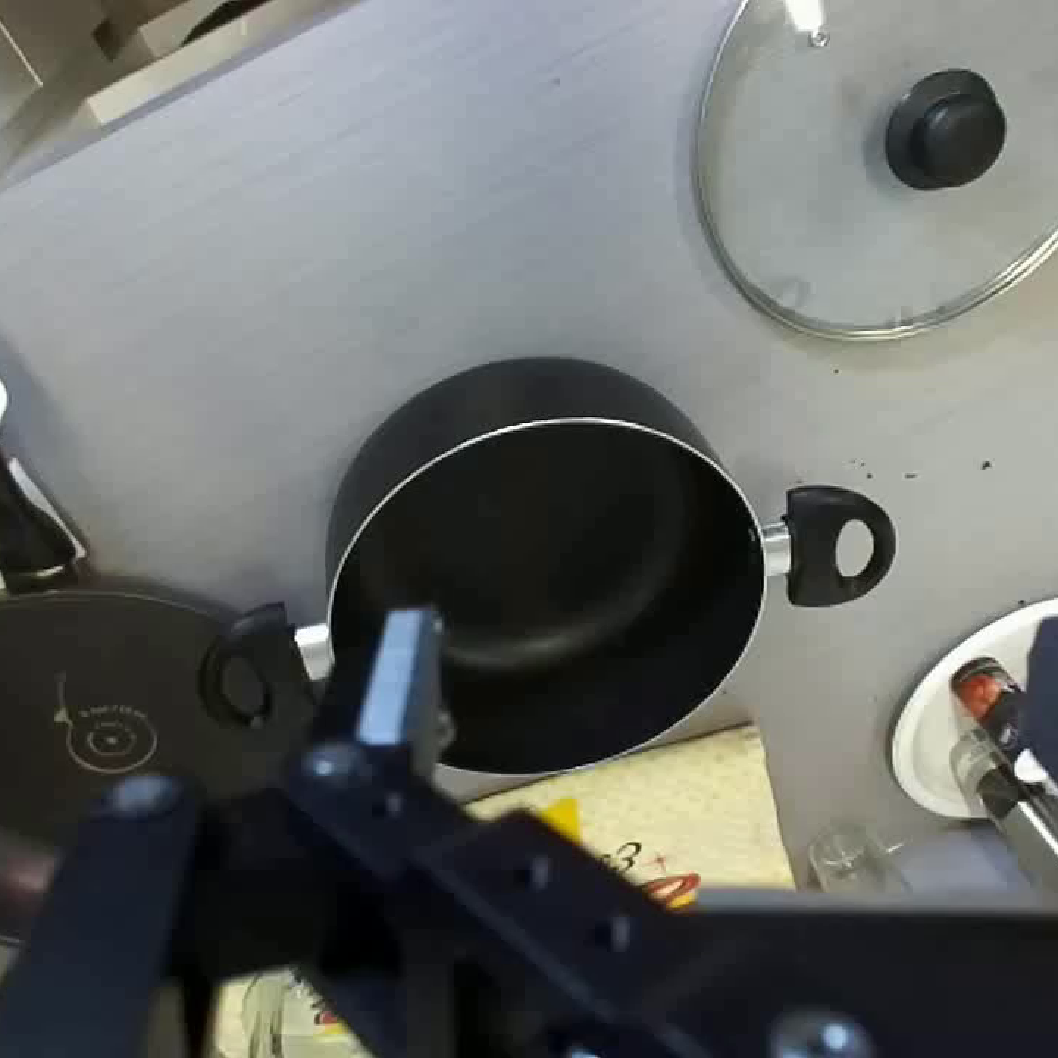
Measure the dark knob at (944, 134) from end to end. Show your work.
Real span ≈ 5.9 cm
Edges: (918, 82), (968, 182)
Span in pixels = √((968 - 918)² + (182 - 82)²) = 112 px
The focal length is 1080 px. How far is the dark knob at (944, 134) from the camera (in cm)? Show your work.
Depth = focal length × real span / span in pixels = 1080 × 5.9 / 112 = 56.9 cm
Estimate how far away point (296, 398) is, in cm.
61.6
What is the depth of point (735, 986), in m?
0.08
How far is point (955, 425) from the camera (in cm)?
70.4
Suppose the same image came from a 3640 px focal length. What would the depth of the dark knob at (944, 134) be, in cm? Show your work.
Depth = focal length × real span / span in pixels = 3640 × 5.9 / 112 = 191.8 cm
